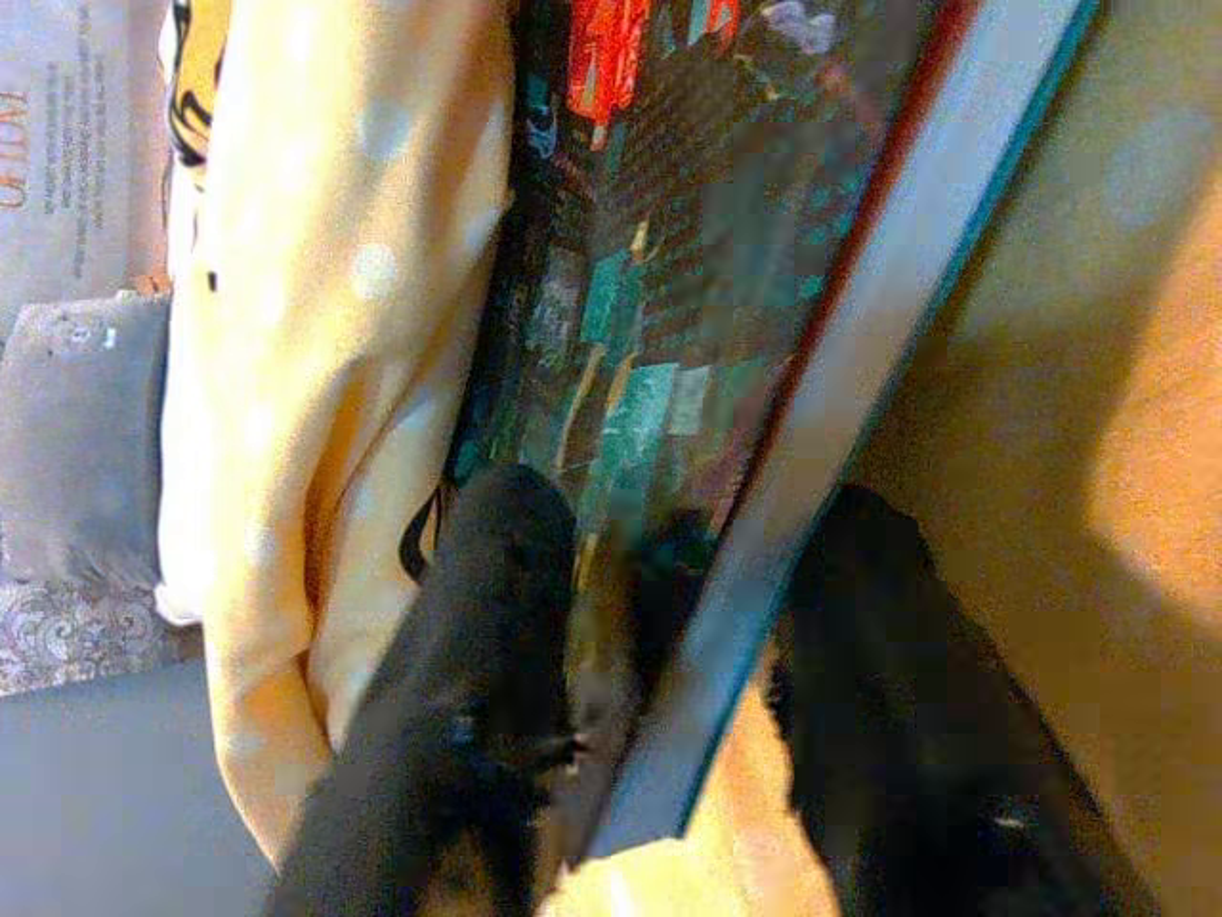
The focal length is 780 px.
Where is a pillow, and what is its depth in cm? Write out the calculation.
Location: (83, 363)
Opposite edges: (76, 583), (85, 303)
Size in the image = sqrt((85 - 76)^2 + (583 - 303)^2) = 280 px
Actual size ≈ 38.2 cm
Distance from the camera = focal length * actual size / size in the image = 780 * 38.2 / 280 = 106.4 cm
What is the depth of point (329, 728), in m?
0.209
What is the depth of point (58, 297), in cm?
117.7
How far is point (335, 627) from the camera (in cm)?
19.5
